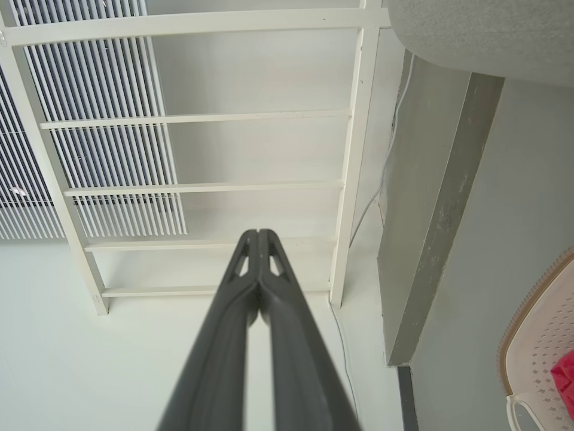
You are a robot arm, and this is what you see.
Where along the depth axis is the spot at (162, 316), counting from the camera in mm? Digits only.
980

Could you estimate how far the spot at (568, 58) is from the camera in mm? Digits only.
183

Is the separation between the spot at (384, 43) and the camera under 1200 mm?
Yep

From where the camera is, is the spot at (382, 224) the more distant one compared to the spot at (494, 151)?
Yep

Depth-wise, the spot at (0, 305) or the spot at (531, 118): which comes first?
spot at (531, 118)

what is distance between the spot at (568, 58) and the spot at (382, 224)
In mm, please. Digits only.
948

